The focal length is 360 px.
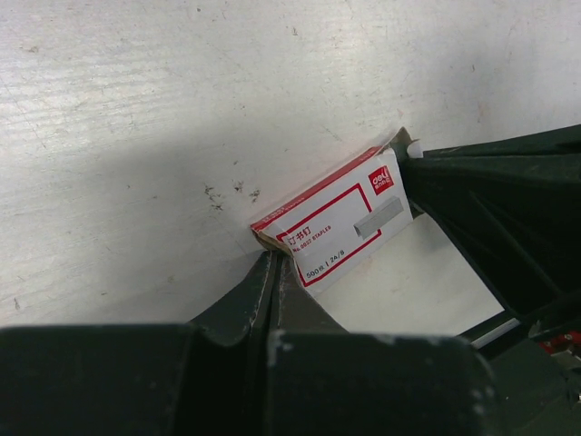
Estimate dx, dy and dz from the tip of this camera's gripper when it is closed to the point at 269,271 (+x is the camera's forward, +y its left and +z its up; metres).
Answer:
(-0.029, 0.002, 0.001)

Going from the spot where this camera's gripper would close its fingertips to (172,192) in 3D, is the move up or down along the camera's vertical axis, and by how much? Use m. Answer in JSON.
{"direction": "up", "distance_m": 0.028}

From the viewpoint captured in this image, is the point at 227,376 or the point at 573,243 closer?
the point at 227,376

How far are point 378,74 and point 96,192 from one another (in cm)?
12.4

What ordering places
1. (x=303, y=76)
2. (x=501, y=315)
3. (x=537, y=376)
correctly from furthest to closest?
(x=537, y=376) > (x=501, y=315) > (x=303, y=76)

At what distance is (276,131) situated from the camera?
143 millimetres

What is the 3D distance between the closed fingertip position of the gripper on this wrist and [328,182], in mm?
40

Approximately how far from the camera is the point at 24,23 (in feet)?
0.346

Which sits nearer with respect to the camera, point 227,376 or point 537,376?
point 227,376

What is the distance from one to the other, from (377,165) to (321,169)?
0.024 meters

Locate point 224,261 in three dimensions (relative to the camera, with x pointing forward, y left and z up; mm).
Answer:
(145, 26, -16)

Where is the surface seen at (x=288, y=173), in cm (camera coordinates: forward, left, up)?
(14.9, 0.0, 2.0)

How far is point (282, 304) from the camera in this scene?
0.297 ft

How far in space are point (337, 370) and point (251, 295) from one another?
0.068m

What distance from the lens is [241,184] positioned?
0.464 ft

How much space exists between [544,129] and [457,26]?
0.293 ft

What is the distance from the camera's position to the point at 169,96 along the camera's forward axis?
0.410 feet

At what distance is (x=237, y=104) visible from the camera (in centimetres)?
13.5

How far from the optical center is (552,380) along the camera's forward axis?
0.863 ft

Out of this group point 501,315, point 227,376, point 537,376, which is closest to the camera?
point 227,376

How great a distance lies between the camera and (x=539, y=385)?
25.7 centimetres

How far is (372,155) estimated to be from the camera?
6.06 inches

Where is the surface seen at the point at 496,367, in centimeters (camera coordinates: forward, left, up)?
(23.5, -13.8, -9.7)

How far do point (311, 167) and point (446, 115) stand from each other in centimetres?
7.9

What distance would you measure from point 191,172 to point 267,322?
73 mm

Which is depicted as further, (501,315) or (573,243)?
(501,315)

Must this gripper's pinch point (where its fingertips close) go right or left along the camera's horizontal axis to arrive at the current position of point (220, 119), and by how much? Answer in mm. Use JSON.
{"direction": "left", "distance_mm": 21}
